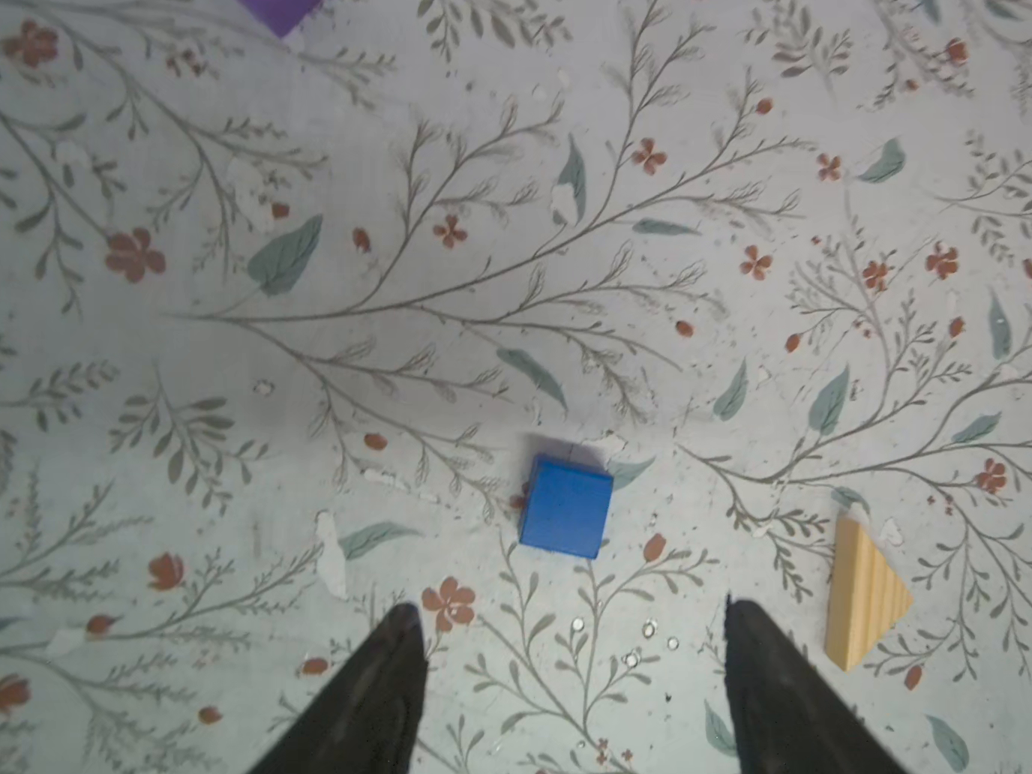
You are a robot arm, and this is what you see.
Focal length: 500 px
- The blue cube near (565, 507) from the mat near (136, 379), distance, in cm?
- 15.7cm
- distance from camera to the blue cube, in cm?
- 18.6cm
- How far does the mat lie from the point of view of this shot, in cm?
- 17.8cm
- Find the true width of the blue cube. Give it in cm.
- 3.0cm
